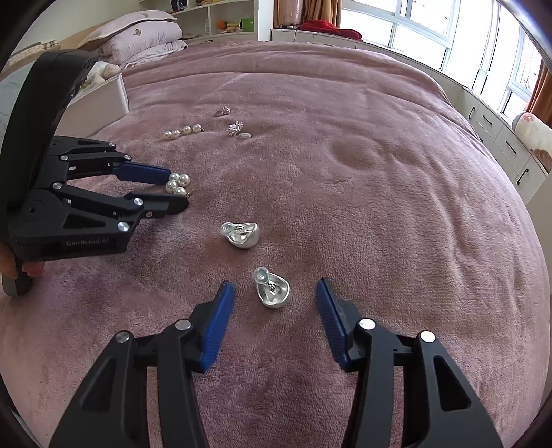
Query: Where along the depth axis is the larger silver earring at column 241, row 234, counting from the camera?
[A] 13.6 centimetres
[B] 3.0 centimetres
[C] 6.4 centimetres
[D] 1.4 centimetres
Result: A
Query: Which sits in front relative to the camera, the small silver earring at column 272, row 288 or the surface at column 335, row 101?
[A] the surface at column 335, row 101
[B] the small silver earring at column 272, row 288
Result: B
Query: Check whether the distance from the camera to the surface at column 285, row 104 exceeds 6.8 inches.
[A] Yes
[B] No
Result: A
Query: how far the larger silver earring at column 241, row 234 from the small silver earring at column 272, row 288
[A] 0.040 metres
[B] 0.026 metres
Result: A
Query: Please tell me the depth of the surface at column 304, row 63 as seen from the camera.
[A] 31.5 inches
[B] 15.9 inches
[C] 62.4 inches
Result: B
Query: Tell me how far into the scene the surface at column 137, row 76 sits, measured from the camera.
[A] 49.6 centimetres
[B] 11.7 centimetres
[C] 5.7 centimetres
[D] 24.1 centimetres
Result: A
